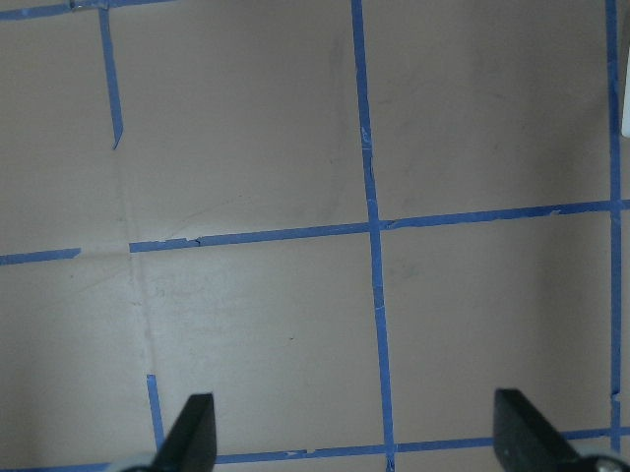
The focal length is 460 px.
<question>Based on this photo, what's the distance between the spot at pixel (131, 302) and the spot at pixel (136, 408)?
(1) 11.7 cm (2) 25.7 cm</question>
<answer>1</answer>
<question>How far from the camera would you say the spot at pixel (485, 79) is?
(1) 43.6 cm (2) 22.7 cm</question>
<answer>1</answer>
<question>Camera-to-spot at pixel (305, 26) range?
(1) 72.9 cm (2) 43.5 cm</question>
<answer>2</answer>
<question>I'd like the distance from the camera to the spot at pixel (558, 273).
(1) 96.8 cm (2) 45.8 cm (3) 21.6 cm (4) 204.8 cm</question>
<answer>2</answer>
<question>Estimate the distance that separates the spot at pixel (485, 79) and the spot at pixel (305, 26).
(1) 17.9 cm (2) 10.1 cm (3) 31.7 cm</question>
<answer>1</answer>
